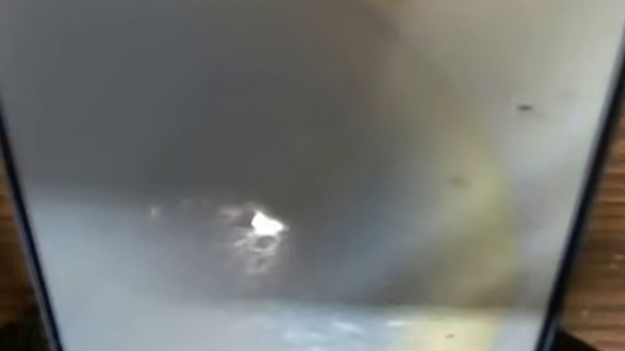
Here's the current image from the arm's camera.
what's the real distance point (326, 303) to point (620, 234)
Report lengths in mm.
approx 46 mm
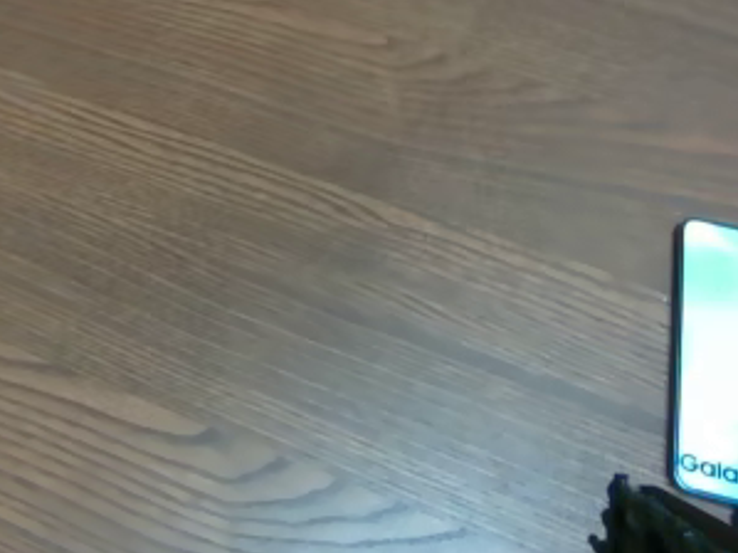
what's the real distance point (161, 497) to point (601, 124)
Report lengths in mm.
approx 347 mm
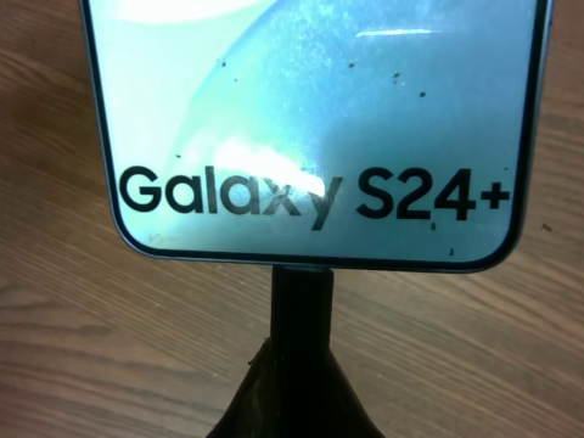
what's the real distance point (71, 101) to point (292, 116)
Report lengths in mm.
approx 319 mm
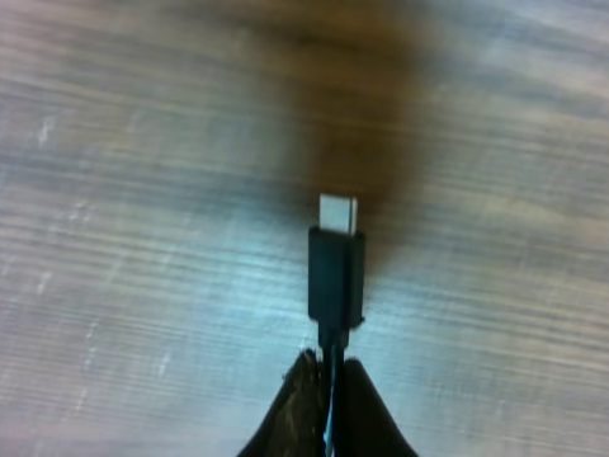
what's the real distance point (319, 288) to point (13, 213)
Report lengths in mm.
approx 80 mm
